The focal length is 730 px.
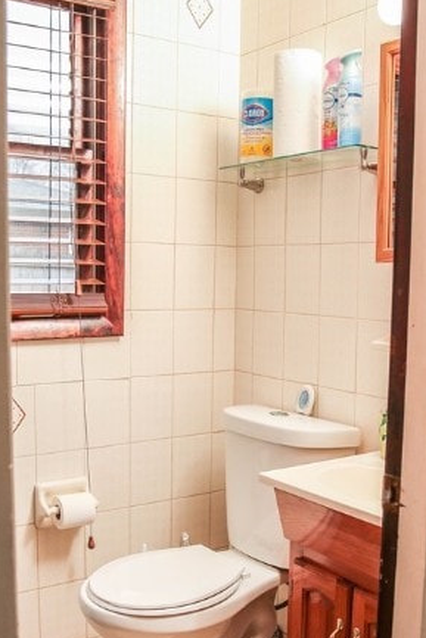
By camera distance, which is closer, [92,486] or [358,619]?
[358,619]

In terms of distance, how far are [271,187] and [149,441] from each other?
35.9 inches

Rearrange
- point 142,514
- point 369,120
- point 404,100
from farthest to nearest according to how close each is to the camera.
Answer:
point 142,514
point 369,120
point 404,100

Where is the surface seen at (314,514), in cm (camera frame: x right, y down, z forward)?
(23, 45, 163)

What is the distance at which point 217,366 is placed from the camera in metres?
2.52

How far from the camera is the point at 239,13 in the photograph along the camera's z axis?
2473 mm

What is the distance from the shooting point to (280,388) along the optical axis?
234cm

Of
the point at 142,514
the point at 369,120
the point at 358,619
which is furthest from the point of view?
the point at 142,514

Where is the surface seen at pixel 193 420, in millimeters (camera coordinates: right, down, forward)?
(-65, 349, 2469)

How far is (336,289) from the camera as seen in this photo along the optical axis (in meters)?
2.15

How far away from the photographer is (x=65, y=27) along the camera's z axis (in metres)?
2.21

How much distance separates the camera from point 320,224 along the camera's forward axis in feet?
7.20

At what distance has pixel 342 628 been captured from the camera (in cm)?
159

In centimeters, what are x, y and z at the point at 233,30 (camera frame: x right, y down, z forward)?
(7, -95, 246)

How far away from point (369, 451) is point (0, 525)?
159 centimetres

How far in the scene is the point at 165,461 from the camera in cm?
242

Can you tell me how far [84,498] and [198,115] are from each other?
127 cm

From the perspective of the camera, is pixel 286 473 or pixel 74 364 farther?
pixel 74 364

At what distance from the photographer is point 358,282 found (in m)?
2.08

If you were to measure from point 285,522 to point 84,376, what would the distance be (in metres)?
0.84

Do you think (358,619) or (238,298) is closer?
(358,619)

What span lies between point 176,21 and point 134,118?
34 centimetres

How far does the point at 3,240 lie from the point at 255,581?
1632 mm
